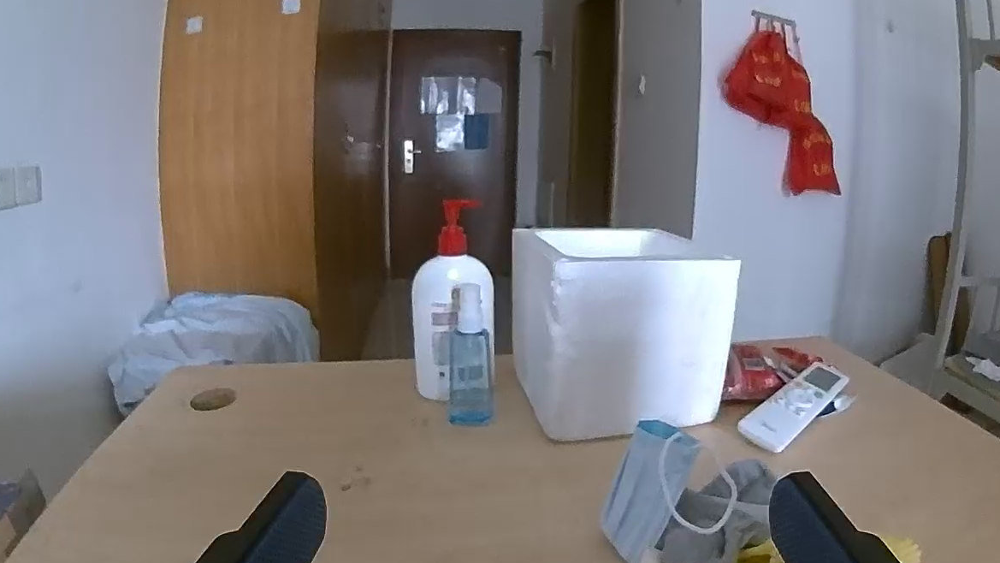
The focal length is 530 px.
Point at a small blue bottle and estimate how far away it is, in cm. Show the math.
Pixel: (469, 346)
Edges: (470, 283), (470, 425)
Size in the image = 425 - 283 = 142 px
Actual size ~ 13.0 cm
Distance = focal length * actual size / size in the image = 530 * 13.0 / 142 = 48.5 cm
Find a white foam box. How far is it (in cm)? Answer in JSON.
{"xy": [621, 315], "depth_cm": 42.4}
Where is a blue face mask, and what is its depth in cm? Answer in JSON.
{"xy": [659, 458], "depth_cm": 28.3}
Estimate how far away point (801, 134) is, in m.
1.636
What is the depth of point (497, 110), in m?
3.886
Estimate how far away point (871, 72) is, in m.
1.682
